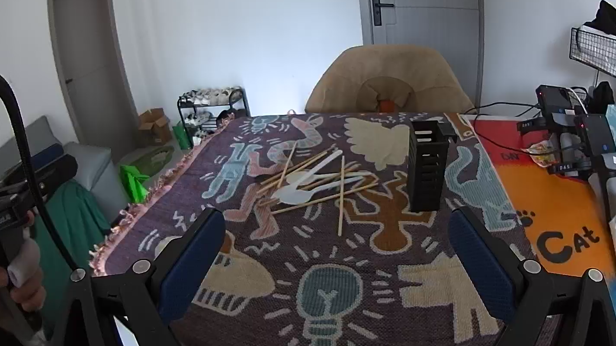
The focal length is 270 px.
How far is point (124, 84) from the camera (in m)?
2.103
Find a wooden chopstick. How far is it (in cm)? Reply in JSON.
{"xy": [374, 184], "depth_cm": 45.6}
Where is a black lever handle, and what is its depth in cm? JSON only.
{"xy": [376, 2], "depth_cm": 164.5}
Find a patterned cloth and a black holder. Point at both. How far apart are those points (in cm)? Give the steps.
Patterned cloth: at (297, 309), depth ≈ 25.9 cm
Black holder: at (422, 172), depth ≈ 35.5 cm
Difference in the image plane ≈ 22.3 cm
Depth difference = 35.5 - 25.9 = 9.6 cm
Distance = √(difference in the image plane² + depth difference²) = √(22.3² + 9.6²) = 24.3 cm
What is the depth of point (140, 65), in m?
2.187
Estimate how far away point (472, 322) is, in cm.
20.9
